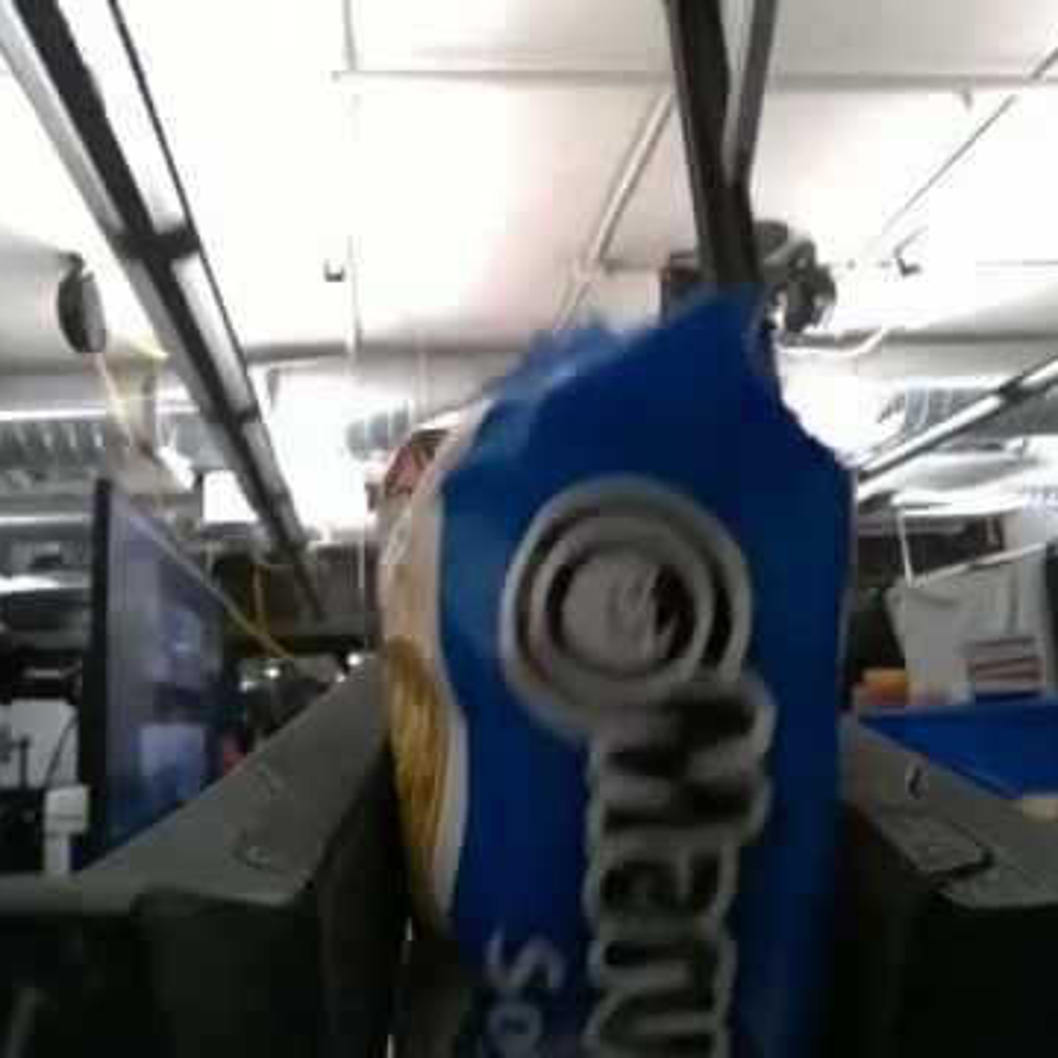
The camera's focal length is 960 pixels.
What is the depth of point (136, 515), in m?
1.041
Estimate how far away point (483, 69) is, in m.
3.015
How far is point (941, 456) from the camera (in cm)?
501.0
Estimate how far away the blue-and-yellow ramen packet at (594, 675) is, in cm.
7.3
